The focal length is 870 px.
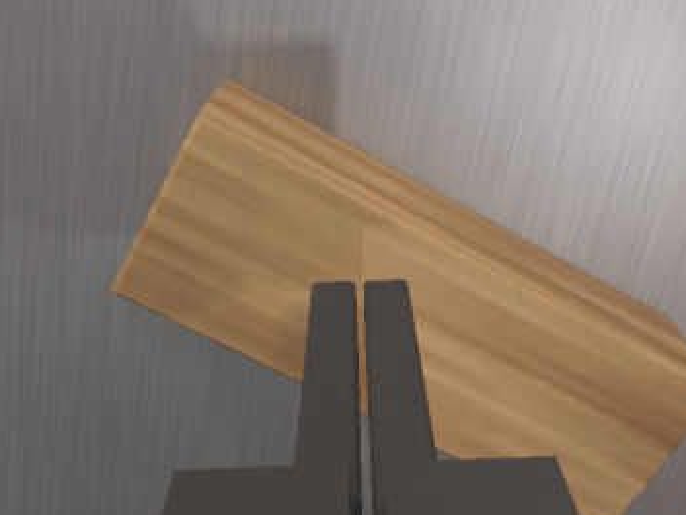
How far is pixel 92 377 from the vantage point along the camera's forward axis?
215 millimetres

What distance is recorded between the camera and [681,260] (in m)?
0.200

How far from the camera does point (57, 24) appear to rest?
0.599ft

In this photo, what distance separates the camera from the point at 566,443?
180 millimetres

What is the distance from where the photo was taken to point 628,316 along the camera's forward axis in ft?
0.611

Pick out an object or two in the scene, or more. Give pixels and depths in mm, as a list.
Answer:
- block (472,289): 167 mm

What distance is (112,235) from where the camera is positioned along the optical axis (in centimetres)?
20.1

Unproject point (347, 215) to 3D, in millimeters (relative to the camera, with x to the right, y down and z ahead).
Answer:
(1, -8, 162)

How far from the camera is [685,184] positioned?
19.3 centimetres

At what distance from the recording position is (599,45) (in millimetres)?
181
